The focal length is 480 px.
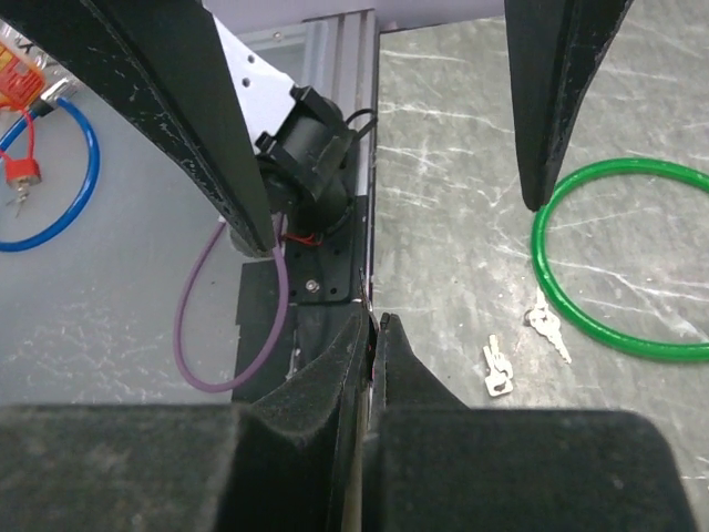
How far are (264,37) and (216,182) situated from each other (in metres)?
0.59

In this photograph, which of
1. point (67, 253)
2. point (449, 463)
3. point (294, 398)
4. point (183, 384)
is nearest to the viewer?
point (449, 463)

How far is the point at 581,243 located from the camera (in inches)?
16.54

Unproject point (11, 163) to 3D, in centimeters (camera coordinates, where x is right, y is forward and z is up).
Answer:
(-42.6, 63.0, 12.8)

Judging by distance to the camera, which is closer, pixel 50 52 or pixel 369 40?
pixel 50 52

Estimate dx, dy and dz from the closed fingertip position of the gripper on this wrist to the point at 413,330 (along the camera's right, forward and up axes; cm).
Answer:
(4.7, 28.1, -4.0)

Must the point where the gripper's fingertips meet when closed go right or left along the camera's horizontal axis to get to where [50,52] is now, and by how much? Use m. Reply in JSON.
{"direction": "left", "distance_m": 0.066}

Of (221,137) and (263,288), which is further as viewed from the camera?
(263,288)

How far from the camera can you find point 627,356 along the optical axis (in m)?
0.37

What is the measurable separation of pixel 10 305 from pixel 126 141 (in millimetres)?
231

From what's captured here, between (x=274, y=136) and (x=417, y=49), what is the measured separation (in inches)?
11.69

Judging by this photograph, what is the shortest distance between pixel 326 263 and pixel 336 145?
0.13 m

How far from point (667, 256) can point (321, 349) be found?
0.32 metres

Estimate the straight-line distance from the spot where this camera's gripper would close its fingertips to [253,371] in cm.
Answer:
27.8

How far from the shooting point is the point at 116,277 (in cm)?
54.0

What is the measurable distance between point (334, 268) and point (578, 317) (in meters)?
0.23

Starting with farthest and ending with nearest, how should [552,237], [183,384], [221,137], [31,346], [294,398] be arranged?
[31,346]
[183,384]
[552,237]
[221,137]
[294,398]

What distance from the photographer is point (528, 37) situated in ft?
0.40

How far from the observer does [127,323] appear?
0.51 meters

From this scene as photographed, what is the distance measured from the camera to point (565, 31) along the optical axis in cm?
10.0

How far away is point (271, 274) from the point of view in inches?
19.08

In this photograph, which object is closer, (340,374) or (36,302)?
(340,374)

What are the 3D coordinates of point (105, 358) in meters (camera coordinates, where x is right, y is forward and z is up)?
(-0.248, 0.500, -0.092)

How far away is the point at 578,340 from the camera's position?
1.272ft

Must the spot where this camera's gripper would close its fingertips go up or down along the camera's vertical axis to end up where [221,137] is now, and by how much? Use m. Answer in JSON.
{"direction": "up", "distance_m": 0.052}

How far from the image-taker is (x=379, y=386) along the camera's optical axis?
0.09 meters

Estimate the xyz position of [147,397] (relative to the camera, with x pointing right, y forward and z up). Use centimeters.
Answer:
(-19.4, 47.0, -12.4)
